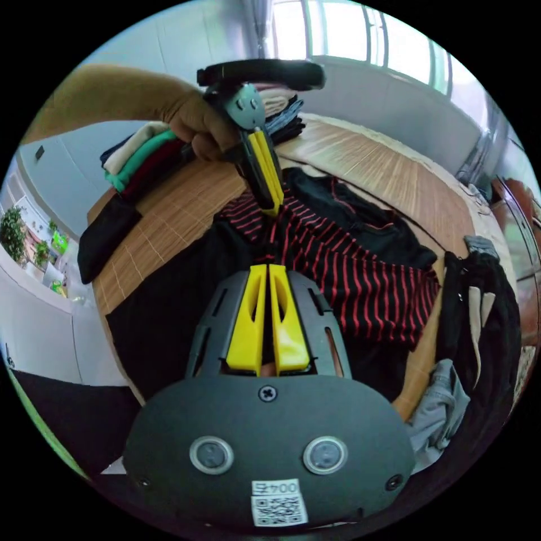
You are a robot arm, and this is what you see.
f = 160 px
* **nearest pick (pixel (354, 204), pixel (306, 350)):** Pixel (306, 350).
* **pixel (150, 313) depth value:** 22.5cm.
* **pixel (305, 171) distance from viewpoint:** 36.1cm.
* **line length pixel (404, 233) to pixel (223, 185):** 44.9cm.
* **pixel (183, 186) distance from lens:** 38.7cm.
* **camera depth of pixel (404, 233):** 25.5cm.
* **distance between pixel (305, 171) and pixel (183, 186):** 35.7cm.
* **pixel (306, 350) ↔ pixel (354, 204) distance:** 33.5cm.
